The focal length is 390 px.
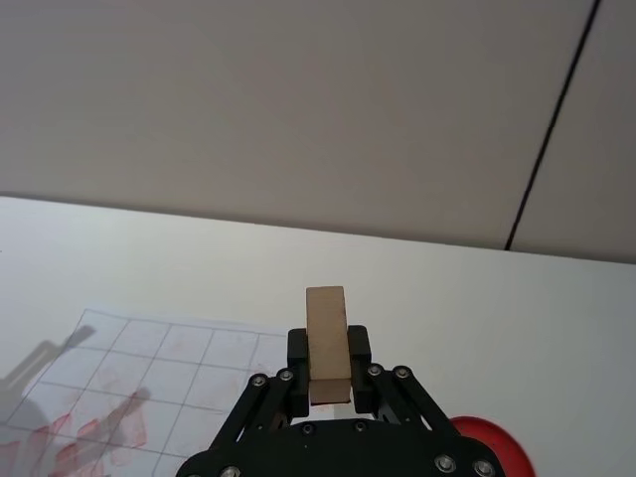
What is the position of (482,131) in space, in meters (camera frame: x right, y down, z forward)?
(0.143, -0.094, 0.343)

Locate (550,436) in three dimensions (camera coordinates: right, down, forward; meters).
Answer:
(0.162, 0.139, 0.271)

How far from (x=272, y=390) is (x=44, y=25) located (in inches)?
16.62

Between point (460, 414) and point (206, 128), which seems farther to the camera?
point (206, 128)

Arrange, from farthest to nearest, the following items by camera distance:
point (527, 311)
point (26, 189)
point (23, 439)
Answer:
point (26, 189), point (527, 311), point (23, 439)

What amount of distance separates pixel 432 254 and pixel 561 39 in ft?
0.68

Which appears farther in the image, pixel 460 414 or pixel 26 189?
pixel 26 189

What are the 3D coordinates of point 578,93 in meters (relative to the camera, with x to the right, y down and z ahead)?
(0.209, -0.117, 0.312)

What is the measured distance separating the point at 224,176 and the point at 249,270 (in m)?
0.11

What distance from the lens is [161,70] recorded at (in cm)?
37.0

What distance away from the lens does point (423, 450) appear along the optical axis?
0.10 metres

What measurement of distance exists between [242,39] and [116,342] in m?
0.28

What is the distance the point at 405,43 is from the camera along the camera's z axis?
31.6cm

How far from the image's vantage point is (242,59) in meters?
0.35

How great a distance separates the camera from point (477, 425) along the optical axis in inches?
10.72

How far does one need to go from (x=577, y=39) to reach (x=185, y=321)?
0.39m

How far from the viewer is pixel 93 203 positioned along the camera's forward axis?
1.590 ft

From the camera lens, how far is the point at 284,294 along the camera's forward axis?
0.36 m

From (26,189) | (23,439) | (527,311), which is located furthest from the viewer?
(26,189)

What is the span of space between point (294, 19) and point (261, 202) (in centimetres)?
18.6

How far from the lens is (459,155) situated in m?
0.36

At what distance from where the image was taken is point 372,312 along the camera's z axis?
345mm
